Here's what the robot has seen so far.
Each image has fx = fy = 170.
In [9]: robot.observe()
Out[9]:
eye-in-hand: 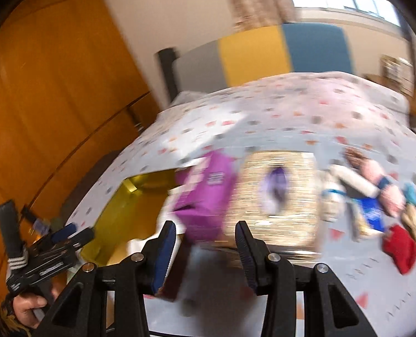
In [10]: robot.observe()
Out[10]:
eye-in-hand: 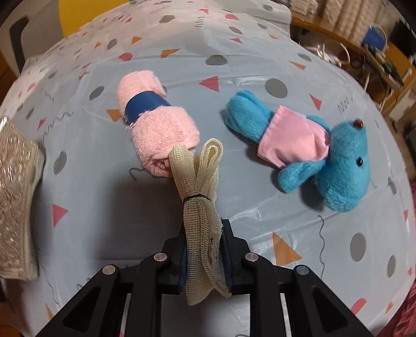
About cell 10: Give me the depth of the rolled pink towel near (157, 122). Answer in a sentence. I'd say 12.7 cm.
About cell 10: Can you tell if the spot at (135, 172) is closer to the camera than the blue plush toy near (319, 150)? no
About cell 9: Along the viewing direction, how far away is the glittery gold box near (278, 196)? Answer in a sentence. The camera is 19.3 cm from the glittery gold box near (278, 196).
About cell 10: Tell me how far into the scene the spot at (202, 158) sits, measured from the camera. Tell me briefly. Around 11.7 cm.
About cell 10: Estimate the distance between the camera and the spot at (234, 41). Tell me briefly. Close to 23.4 cm.
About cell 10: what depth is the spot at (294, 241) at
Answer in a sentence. The depth is 12.1 cm.
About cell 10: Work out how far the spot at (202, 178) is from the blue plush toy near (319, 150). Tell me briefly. Around 9.5 cm.
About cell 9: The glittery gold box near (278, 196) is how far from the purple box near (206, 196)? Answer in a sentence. It comes to 8.8 cm.
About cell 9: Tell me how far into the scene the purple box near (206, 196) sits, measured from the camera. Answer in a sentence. The camera is 19.0 cm from the purple box near (206, 196).
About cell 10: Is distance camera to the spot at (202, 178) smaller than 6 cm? no
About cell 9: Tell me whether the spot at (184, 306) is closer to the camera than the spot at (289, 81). yes
